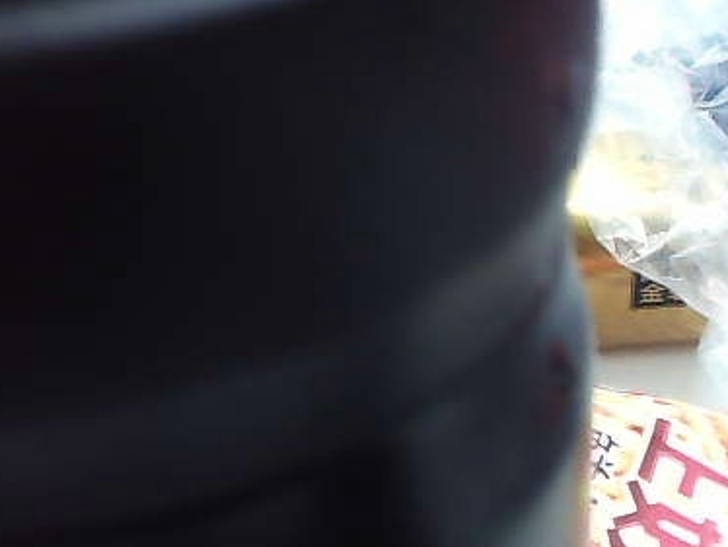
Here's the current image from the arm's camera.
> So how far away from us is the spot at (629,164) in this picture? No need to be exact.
30 centimetres
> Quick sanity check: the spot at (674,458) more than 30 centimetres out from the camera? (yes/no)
No
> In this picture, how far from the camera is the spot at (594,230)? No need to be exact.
29 centimetres
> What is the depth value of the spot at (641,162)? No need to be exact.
29 centimetres
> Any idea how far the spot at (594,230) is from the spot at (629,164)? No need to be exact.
3 centimetres
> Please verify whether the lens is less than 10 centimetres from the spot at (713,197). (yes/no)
No
